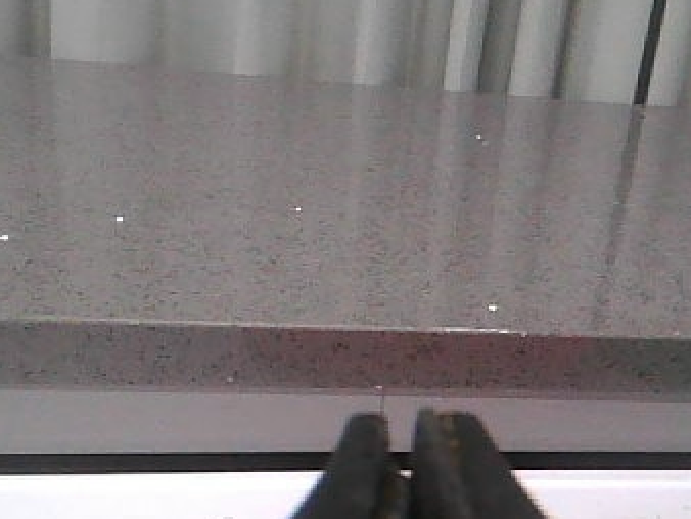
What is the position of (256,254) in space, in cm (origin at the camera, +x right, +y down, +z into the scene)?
(-5.8, -0.3, 65.7)

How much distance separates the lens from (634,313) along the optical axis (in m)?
0.617

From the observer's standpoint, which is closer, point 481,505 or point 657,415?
point 481,505

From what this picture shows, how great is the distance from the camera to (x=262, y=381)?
0.574 m

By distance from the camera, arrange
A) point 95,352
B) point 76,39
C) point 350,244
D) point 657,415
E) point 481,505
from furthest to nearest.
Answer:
point 76,39 > point 350,244 > point 657,415 > point 95,352 > point 481,505

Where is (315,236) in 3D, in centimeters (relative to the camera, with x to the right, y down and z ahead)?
(-2.0, -1.6, 69.8)

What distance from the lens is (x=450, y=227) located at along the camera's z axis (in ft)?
2.415

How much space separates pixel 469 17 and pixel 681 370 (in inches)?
24.92

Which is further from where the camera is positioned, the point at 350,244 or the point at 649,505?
the point at 350,244

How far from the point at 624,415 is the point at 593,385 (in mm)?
40

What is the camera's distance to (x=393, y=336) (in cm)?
56.9

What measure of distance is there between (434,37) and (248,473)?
0.697m

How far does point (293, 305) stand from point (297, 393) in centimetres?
5.1

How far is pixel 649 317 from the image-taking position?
61.2 cm

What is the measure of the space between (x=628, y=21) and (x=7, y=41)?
0.696 metres

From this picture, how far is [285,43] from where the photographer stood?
1.136 m

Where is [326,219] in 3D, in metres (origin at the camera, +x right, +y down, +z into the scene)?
(-0.014, -0.029, 0.731)

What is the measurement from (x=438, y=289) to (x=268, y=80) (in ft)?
1.893

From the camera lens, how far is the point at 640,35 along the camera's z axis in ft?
3.819

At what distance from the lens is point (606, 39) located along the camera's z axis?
1160 mm

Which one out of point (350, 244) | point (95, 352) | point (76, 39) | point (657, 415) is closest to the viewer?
point (95, 352)

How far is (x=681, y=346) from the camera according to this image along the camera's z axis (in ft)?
1.937

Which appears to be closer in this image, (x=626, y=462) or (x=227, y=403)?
(x=227, y=403)
